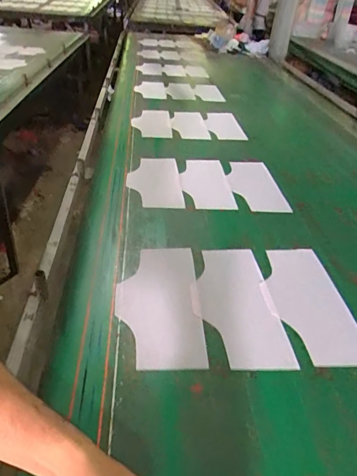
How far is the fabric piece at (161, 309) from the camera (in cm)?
74.6
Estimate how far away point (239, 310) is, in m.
0.75
